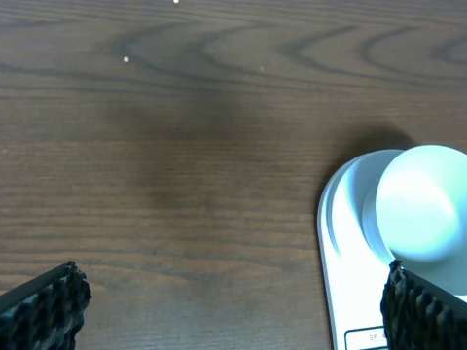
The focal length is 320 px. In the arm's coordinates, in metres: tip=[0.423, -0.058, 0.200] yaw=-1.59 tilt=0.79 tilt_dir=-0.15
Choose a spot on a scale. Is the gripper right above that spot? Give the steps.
Scale: at (351, 282)
Spot straight below the gripper: (206, 284)
Offset right in the image ≈ 0.128 m
Offset up in the image ≈ 0.002 m
Image right, in the arm's axes = (cos(yaw), sin(yaw)) = (cos(-1.59), sin(-1.59)) = (-0.019, -1.000)
Image up, in the arm's axes = (-sin(yaw), cos(yaw)) = (1.000, -0.019)
Move = offset right × image right + offset up × image up = 0.128 × (-0.019, -1.000) + 0.002 × (1.000, -0.019) = (0.000, -0.128) m
New position = tip + move = (0.423, -0.058) + (0.000, -0.128) = (0.423, -0.186) m
Distance to move = √(0.000² + (-0.128)²) = 0.128 m
Lined up (within 0.02 m)? 0.128 ≥ 0.02, so no
